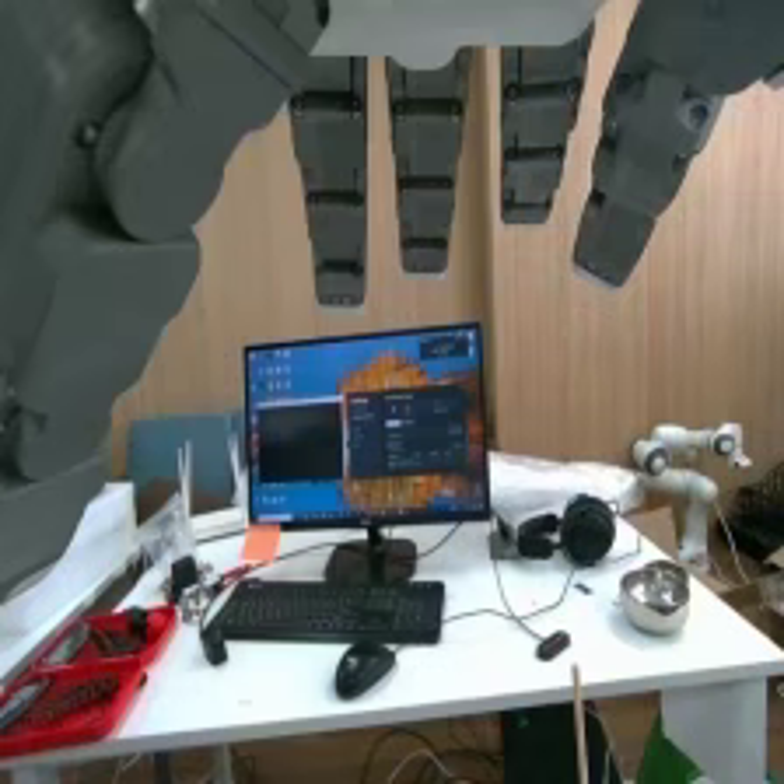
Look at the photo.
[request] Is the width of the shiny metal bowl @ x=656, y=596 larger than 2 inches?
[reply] Yes
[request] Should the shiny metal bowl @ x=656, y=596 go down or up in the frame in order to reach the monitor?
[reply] Up
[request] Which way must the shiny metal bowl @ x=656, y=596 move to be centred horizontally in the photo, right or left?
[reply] Left
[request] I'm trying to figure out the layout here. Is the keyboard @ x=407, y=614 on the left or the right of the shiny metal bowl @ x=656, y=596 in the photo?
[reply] Left
